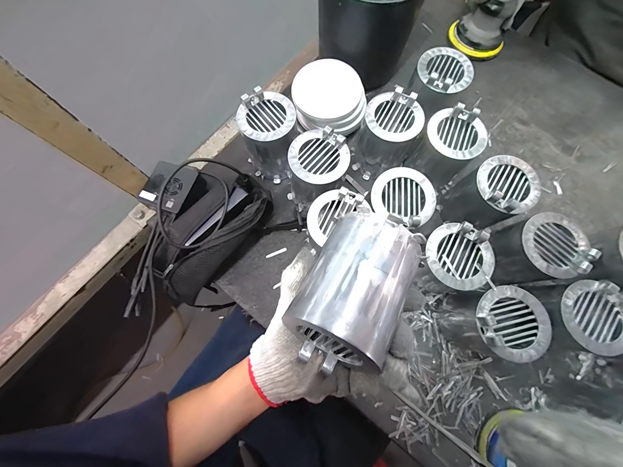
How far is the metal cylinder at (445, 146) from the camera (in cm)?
43.4
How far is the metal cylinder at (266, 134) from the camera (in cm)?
43.7
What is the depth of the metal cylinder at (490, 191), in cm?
41.3
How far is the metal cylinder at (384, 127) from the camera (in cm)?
44.1
